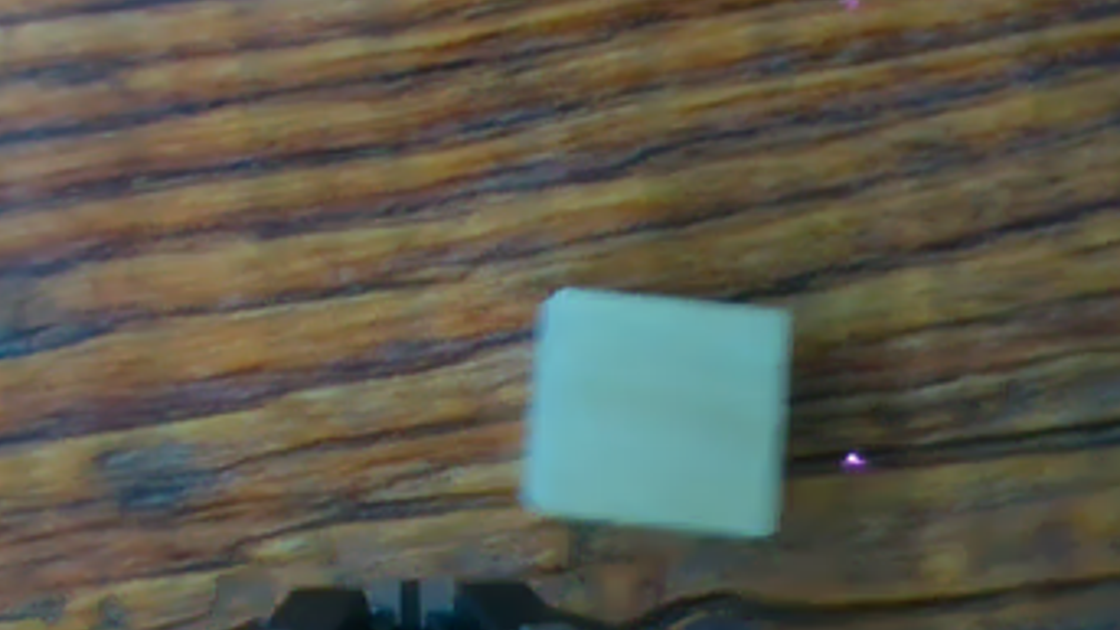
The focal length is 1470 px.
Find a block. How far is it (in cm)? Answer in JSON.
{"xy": [664, 370], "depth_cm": 38.4}
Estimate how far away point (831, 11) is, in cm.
45.3
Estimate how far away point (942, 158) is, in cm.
44.9
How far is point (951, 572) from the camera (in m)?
0.436
